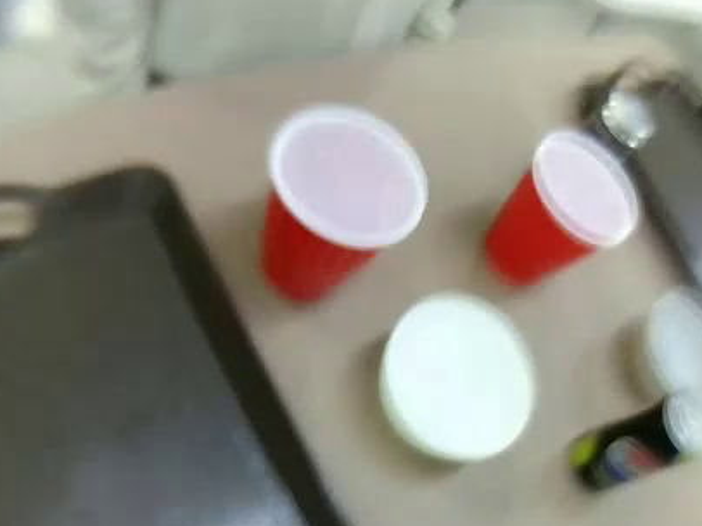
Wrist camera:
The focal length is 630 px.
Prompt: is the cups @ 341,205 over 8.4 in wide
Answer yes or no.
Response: no

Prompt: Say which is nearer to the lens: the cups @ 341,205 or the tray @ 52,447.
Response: the tray

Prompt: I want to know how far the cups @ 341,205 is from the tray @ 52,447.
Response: 234 mm

